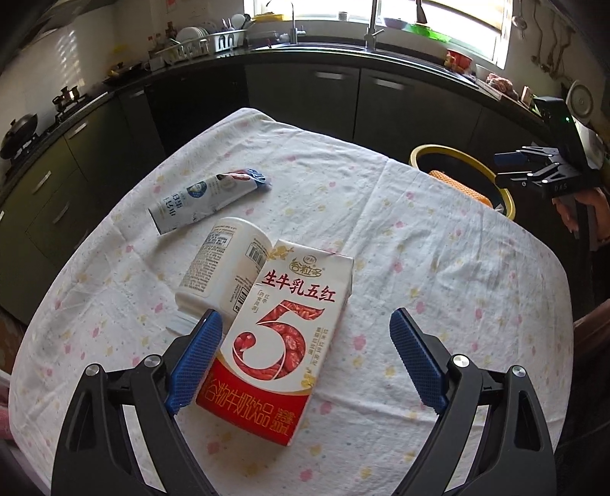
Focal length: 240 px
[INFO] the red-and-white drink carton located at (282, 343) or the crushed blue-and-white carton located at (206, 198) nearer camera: The red-and-white drink carton.
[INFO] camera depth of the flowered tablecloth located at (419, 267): 18 centimetres.
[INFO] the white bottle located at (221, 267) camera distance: 13 centimetres.
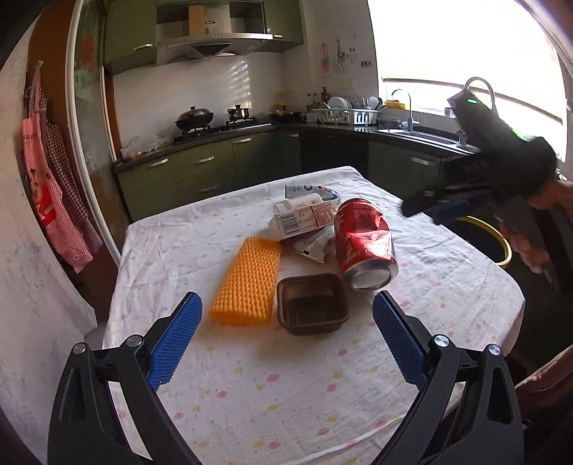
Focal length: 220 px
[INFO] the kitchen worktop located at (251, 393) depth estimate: 16 centimetres.
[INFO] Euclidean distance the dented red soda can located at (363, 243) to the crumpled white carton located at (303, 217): 11 centimetres.
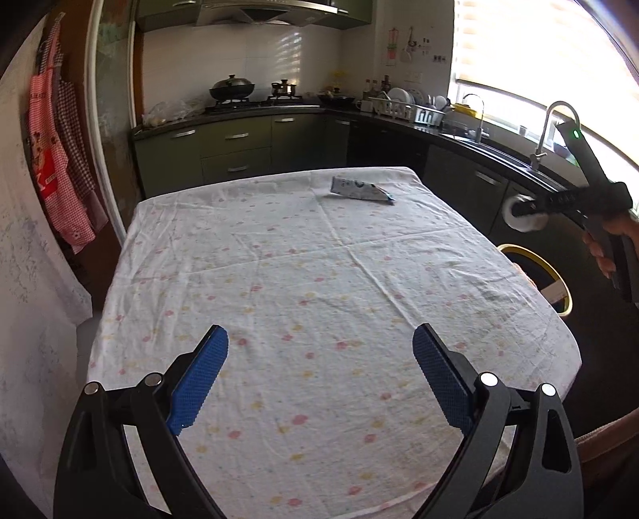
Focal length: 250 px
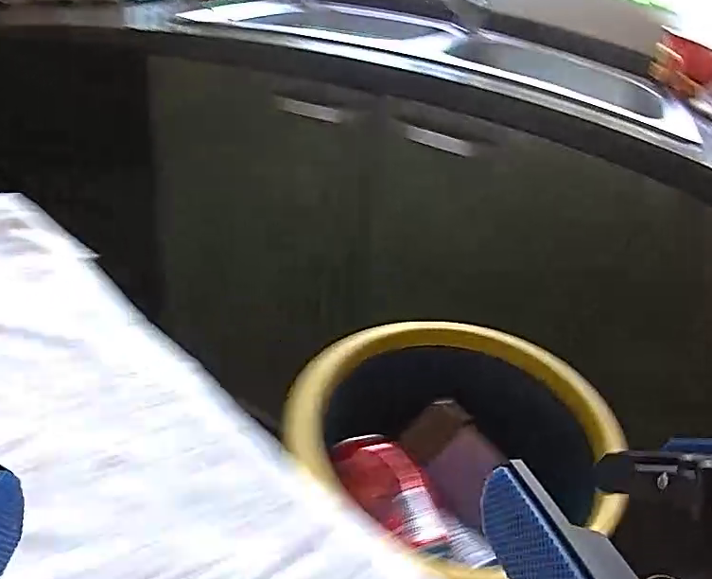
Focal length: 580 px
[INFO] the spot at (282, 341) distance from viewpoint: 101 centimetres.
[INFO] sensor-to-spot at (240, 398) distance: 116 centimetres.
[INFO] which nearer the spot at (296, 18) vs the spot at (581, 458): The spot at (581, 458).
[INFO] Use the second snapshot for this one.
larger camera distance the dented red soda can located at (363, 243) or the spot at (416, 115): The spot at (416, 115).
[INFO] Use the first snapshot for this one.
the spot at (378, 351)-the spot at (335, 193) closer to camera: The spot at (378, 351).
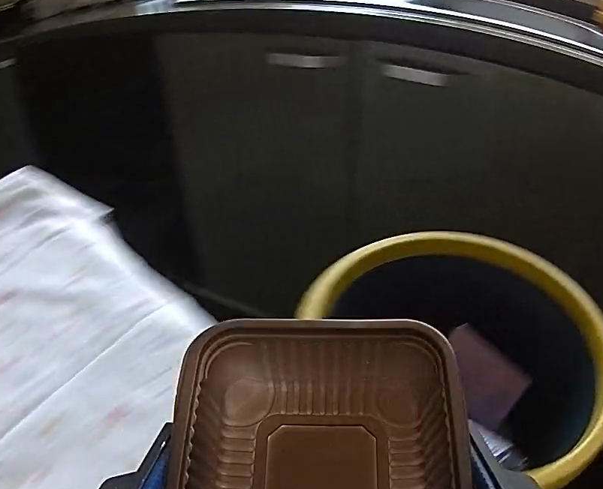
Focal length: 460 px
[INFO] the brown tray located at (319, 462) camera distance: 10 centimetres.
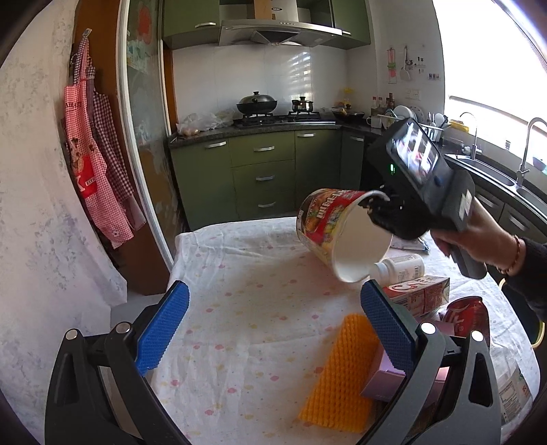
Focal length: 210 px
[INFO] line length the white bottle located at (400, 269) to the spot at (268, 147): 131 centimetres.
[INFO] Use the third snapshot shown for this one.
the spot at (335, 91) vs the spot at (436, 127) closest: The spot at (436, 127).
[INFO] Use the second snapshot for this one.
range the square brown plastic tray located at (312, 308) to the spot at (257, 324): 6 centimetres.
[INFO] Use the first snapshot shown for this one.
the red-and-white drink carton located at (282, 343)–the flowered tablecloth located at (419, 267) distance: 13 centimetres.
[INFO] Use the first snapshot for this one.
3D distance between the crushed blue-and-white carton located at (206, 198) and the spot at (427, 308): 21 centimetres.
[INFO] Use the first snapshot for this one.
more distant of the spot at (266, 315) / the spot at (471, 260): The spot at (471, 260).
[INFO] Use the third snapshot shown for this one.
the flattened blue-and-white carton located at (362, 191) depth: 43 centimetres.
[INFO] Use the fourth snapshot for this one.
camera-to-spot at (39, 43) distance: 94 centimetres.
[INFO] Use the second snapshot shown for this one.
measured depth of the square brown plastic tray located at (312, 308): 24 centimetres.
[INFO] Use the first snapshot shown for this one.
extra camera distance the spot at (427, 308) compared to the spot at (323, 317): 4 centimetres.
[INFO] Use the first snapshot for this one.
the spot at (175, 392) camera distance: 6 centimetres.
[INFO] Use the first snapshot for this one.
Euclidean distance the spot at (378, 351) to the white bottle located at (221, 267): 11 centimetres.
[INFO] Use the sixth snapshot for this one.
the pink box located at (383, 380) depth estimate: 12 centimetres.
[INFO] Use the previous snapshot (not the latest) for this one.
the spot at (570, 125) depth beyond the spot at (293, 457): 42 centimetres.
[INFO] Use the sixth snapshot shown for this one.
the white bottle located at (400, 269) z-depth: 25 centimetres.
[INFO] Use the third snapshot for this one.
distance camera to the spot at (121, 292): 23 centimetres.
